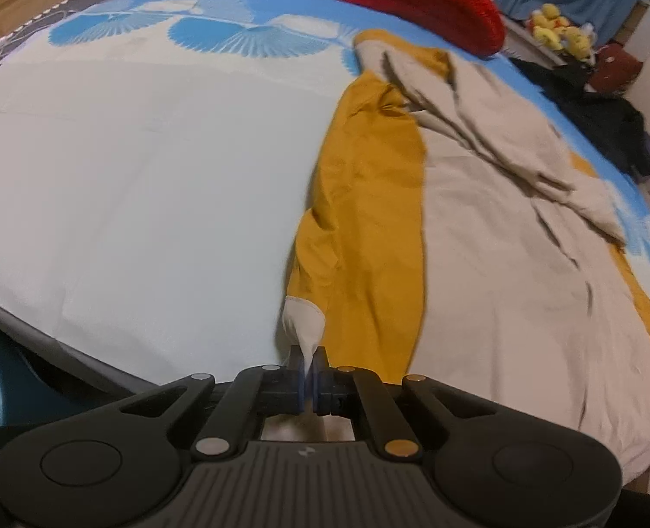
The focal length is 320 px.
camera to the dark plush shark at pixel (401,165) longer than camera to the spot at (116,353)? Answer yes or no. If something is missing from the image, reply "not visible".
not visible
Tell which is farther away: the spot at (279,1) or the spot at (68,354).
The spot at (279,1)
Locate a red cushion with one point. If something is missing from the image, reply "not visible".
(427,12)
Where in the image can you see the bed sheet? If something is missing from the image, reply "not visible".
(145,180)
